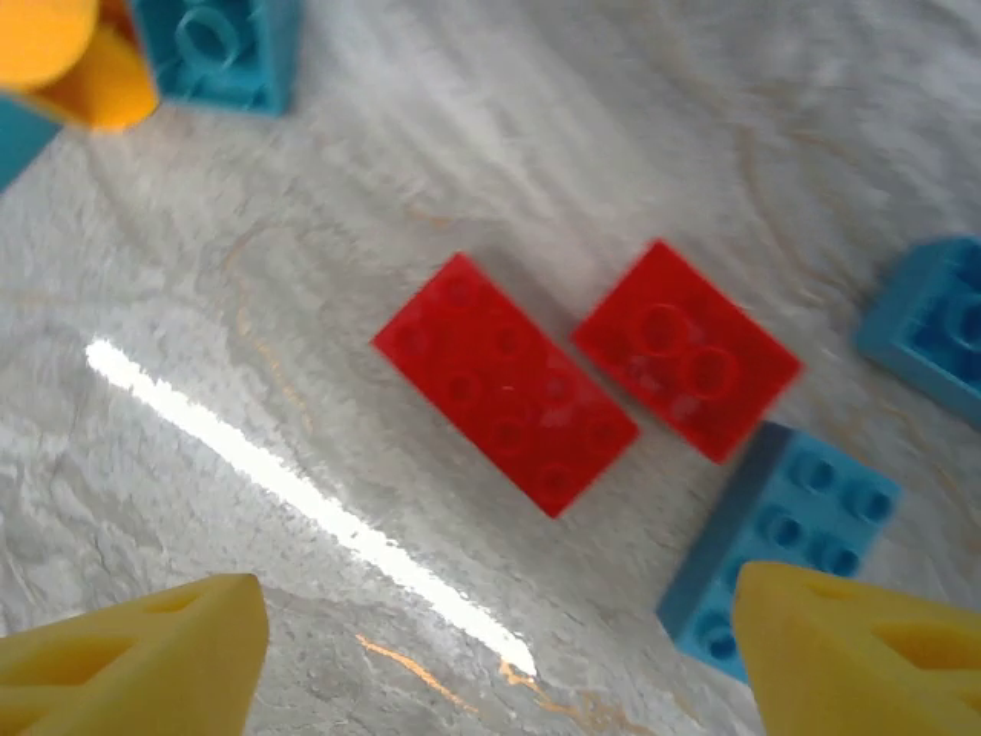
From the camera's view, which way would the blue brick @ 782,543 have to be slid to move it away from the gripper, right or left?
right
If a flashlight at the red rectangular plastic brick @ 506,402 were aimed straight at the blue brick @ 782,543, which way across the photo would its beam point, left or right?
right
Using top-left origin pixel coordinates, which of the blue brick @ 782,543 or the red rectangular plastic brick @ 506,402 has the maximum vertical coordinate?
the blue brick
